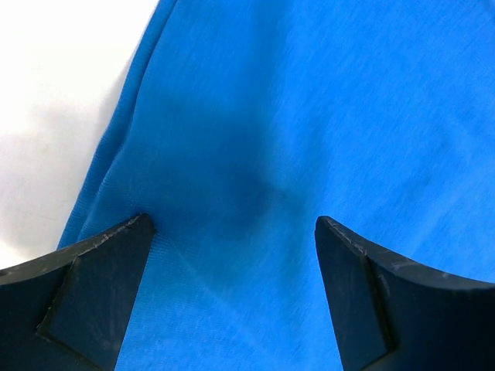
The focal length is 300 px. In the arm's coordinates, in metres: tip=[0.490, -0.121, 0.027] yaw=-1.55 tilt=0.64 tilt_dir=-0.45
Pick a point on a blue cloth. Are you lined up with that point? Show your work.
Blue cloth: at (267, 116)
Where the gripper would land if lowered straight down: (228, 218)
Error right in the picture ≈ 0.019 m
Error up in the picture ≈ 0.051 m
Picture right, in the arm's axes = (cos(yaw), sin(yaw)) = (cos(-1.55), sin(-1.55)) = (0.021, -1.000)
Picture up, in the arm's axes = (-sin(yaw), cos(yaw)) = (1.000, 0.021)
Move = error right × picture right + error up × picture up = 0.019 × (0.021, -1.000) + 0.051 × (1.000, 0.021) = (0.051, -0.018) m
Target = tip + move = (0.490, -0.121) + (0.051, -0.018) = (0.541, -0.139) m
Length of the move = √(0.051² + (-0.018)²) = 0.054 m
Lined up (within 0.02 m)? 0.054 ≥ 0.02, so no
